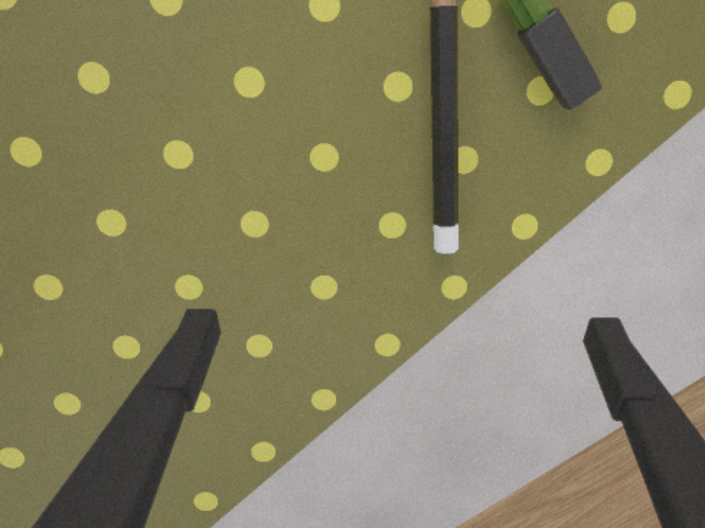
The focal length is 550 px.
Relative to my fingers, the pencil is on my right.
Relative to my fingers, the plug is on my right.
Relative to my fingers, the spot at column 431, row 258 is on my right.
Relative to my fingers, the spot at column 603, row 25 is on my right.
